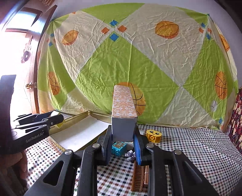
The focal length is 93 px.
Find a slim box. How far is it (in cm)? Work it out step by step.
Pixel: (124, 108)
Endpoints: (111, 113), (136, 114)
Size in the image = √((136 - 111)² + (114 - 113)²) = 25 px
Actual size ≈ 2.4 cm
Depth = focal length × actual size / size in the image = 93 × 2.4 / 25 = 8.9 cm
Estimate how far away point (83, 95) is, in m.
0.488
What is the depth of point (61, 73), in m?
0.476
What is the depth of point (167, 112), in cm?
39.0
